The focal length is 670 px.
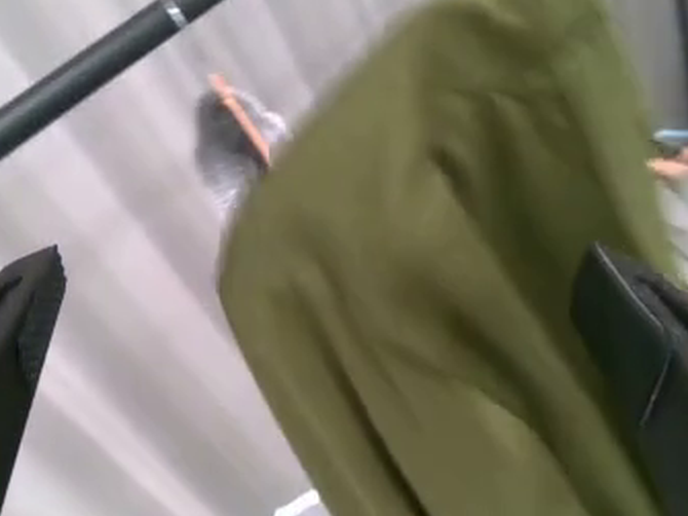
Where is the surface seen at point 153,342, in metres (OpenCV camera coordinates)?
(-0.345, 0.152, 1.168)

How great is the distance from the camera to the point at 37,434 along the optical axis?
1.06 m

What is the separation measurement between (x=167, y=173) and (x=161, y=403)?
426 millimetres

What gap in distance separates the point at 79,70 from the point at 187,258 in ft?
2.55

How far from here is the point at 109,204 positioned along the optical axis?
3.487 feet

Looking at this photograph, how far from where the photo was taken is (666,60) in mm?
1771

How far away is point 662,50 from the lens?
175.3 cm

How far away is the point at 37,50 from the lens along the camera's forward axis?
94.7 centimetres

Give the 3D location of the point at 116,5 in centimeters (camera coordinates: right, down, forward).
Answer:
(-35.0, -38.7, 100.0)

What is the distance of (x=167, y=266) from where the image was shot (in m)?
1.15

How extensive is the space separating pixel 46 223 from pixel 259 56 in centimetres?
46.5

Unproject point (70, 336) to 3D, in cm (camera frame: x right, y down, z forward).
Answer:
(-45.4, 13.0, 106.1)

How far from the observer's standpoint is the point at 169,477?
1250 millimetres

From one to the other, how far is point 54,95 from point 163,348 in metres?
0.84

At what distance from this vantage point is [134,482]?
1204 millimetres

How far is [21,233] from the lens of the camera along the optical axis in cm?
98.2
